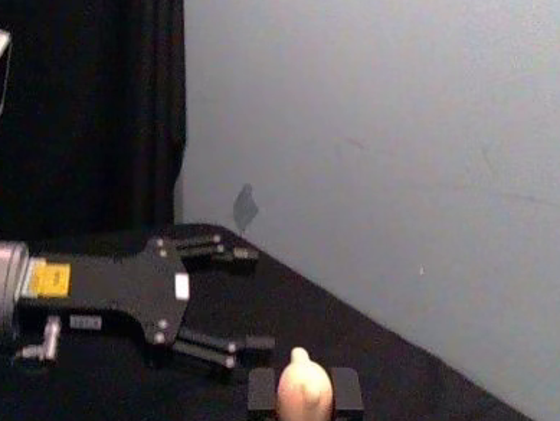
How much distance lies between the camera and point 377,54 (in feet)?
1.928

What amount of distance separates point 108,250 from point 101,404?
348 mm

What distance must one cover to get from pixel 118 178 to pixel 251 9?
39.2 cm

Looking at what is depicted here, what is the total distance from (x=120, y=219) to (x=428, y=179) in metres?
0.625

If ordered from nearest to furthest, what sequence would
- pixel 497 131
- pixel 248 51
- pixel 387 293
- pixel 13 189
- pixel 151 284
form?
pixel 151 284 → pixel 497 131 → pixel 387 293 → pixel 248 51 → pixel 13 189

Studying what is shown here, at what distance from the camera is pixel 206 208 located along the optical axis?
941mm

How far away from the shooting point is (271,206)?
0.781 meters

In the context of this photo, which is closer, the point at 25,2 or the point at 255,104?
the point at 255,104

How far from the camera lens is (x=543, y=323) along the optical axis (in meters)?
0.468

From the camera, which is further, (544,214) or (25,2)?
(25,2)

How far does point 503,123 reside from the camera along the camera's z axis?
47.8 cm

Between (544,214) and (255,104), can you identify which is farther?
(255,104)

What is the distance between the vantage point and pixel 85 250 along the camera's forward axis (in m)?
0.766

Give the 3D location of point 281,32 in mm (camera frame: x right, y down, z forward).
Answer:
(2, -226, 717)

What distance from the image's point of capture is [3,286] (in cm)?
31.2

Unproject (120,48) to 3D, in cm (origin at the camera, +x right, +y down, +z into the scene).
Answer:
(-26.5, -26.9, 93.5)

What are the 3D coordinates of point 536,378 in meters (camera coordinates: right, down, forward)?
(0.216, 0.142, 0.478)

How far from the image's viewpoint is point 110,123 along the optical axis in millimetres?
958

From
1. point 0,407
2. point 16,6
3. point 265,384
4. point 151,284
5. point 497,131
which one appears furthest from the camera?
point 16,6

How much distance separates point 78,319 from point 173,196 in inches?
27.71

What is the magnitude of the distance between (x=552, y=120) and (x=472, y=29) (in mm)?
109

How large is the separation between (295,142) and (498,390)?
371mm

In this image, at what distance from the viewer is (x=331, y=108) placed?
65.6 cm
